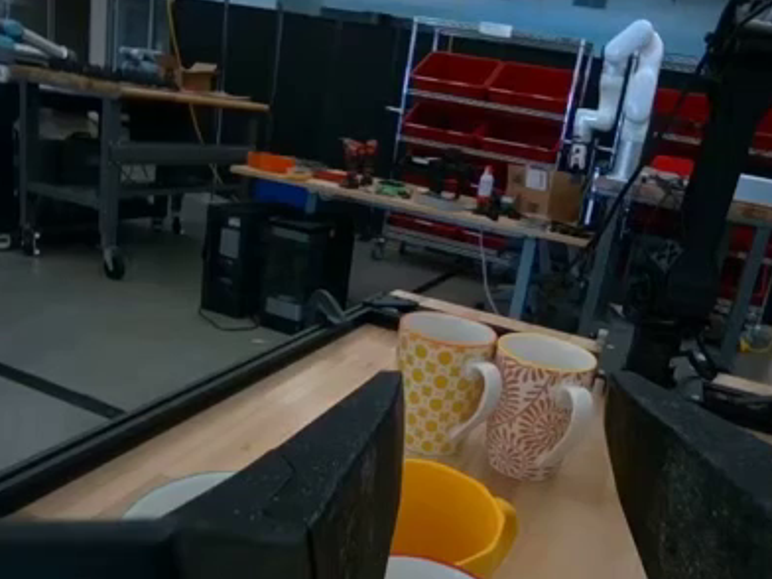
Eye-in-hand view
Input: Determine whether a 30 cm forward translation of the gripper leaves the fingertips short of the point level with the red-rimmed patterned mug at 542,416. Answer yes or no.
Output: yes
Input: If the red-rimmed patterned mug at 542,416 stays put, does the gripper need to shift left to align with it? Answer yes or no.
Output: no
Input: the spot where the yellow-rimmed white mug at 450,377 is: what camera-relative move (left/right, up/down, forward/back) gets the red-rimmed patterned mug at 542,416 there?
Output: left: 7.5 cm / up: 3.1 cm / forward: 1.0 cm
